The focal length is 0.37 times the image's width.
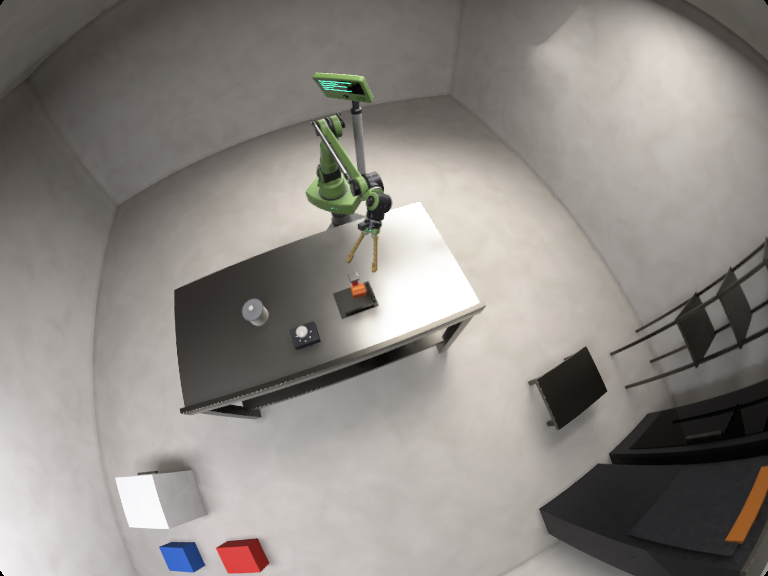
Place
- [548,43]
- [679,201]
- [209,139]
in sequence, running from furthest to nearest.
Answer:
[209,139] → [548,43] → [679,201]

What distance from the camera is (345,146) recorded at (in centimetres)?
343.6

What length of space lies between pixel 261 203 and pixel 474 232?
2372 mm

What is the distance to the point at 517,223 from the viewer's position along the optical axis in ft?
9.338

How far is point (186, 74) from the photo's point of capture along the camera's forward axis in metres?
2.326

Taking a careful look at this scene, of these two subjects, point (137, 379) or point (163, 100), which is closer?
point (137, 379)

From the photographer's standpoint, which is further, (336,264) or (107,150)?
(107,150)

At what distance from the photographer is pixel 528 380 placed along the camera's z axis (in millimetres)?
2114

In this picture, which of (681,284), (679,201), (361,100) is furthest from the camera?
(681,284)

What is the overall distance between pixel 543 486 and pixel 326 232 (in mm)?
2548

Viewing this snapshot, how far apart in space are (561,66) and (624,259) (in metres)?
2.202

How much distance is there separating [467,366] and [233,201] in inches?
123.05

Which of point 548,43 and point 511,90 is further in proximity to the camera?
point 511,90

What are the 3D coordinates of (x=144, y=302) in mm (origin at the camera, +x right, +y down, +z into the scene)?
(-2701, 163, 2451)

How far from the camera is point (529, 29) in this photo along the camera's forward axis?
2.048m

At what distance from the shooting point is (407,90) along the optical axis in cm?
391.3

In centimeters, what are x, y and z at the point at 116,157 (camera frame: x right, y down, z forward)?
(-397.5, -193.9, 262.4)

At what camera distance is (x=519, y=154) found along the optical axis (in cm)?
336.4

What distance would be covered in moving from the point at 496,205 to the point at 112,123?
522.1 centimetres

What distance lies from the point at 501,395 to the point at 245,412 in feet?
6.431

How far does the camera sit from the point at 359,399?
6.845 feet

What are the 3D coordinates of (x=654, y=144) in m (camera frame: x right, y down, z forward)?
(2.387, -1.266, 1.496)

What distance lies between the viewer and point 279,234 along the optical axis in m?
2.793
